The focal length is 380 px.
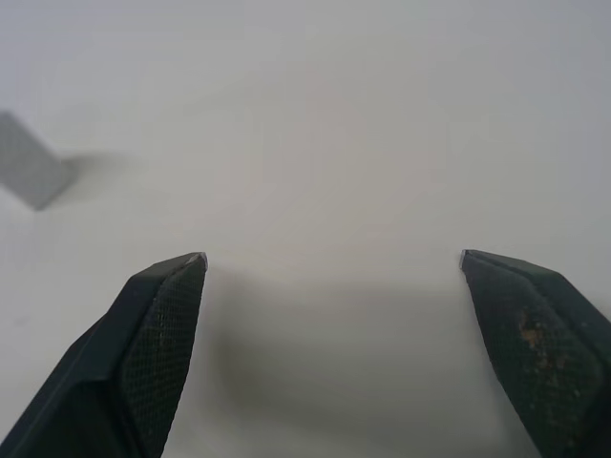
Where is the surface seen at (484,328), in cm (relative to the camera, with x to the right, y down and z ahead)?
(4.2, 2.3, 8.8)

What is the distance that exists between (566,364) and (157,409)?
0.072m

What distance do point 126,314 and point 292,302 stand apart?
53 mm

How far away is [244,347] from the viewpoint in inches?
4.07

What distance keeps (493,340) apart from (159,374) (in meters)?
0.071

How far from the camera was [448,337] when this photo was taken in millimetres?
101

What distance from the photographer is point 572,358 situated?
6.0cm

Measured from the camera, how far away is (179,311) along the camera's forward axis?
82mm

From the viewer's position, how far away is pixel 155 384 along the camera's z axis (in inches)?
2.67

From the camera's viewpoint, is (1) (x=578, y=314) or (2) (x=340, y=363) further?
(2) (x=340, y=363)

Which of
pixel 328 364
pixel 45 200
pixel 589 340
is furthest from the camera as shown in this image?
pixel 45 200

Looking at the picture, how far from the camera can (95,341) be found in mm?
61

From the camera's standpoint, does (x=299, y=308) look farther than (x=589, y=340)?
Yes

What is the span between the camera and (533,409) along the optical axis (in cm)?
6.9

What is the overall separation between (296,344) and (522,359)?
5.5cm

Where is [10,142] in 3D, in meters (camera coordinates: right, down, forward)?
(-0.104, -0.031, 0.130)

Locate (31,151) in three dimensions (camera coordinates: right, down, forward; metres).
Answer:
(-0.101, -0.029, 0.138)

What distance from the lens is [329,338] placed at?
0.104 meters

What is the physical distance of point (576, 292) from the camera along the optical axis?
0.221ft

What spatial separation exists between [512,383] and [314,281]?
0.187ft

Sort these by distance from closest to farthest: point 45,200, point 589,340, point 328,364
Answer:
point 589,340 → point 328,364 → point 45,200

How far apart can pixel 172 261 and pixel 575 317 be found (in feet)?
0.271

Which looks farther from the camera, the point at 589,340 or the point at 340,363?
the point at 340,363
